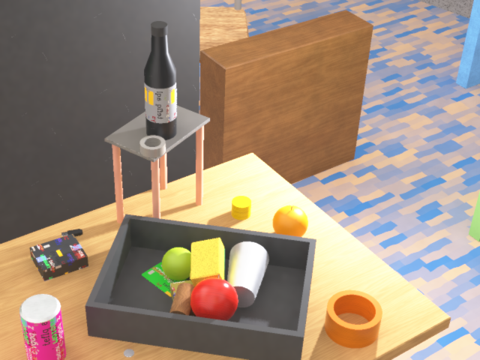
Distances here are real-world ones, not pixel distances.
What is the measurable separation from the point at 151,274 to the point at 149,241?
3.06 inches

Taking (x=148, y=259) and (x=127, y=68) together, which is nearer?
(x=148, y=259)

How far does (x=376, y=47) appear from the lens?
402.7 cm

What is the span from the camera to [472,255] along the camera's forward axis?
2.802m

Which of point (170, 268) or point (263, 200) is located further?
point (263, 200)

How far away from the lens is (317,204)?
118.06 inches

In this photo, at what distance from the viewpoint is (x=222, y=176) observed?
6.163ft

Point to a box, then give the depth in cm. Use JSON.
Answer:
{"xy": [58, 257], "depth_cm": 159.5}

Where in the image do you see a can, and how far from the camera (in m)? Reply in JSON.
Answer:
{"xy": [43, 328], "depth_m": 1.343}

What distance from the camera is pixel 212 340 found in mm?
1428

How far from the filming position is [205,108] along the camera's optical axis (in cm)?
279.4

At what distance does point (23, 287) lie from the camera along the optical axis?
5.136 feet

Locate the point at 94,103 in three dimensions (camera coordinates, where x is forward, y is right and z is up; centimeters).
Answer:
(193.7, -34.2, 18.0)

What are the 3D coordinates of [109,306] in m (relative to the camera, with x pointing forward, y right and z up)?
(1.430, -0.225, -0.219)

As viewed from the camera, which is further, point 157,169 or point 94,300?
point 157,169

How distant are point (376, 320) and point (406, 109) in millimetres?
2220

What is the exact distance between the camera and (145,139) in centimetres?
156.9

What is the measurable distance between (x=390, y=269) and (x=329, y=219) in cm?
18.8

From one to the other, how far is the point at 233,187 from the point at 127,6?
47.0cm
